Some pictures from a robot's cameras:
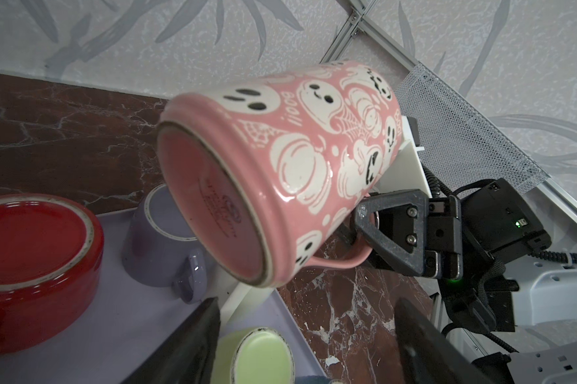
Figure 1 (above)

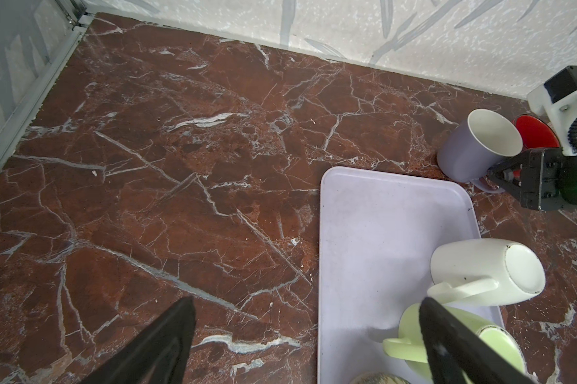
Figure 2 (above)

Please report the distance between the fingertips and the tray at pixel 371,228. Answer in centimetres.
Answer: 26.6
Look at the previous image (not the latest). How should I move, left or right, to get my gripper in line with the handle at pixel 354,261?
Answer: right
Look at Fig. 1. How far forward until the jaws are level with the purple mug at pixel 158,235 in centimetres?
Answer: 11.0
